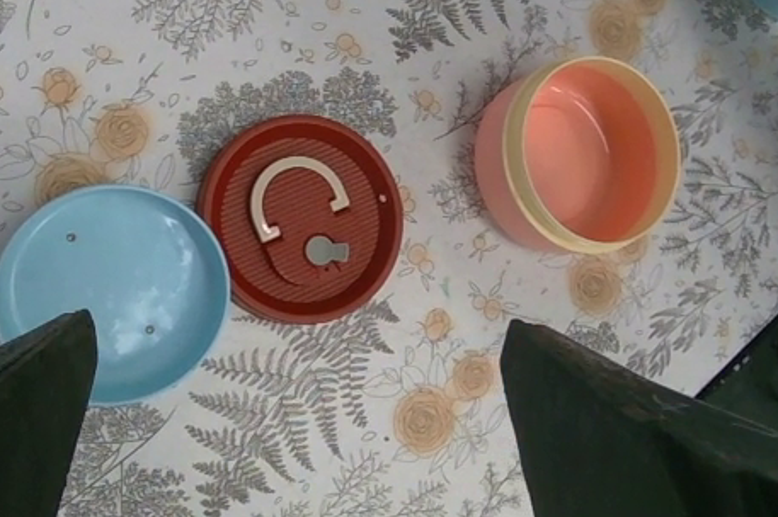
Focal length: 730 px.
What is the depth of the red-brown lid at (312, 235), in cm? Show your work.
Actual size ≈ 11.4 cm
Edge pixels: (265, 122), (346, 315)
Size in pixels = √((346 - 265)² + (315 - 122)²) = 209 px
Depth = focal length · actual size / size in pixels = 730 · 11.4 / 209 = 39.8 cm
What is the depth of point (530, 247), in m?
0.45
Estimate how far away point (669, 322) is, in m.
0.49
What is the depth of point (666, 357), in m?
0.49
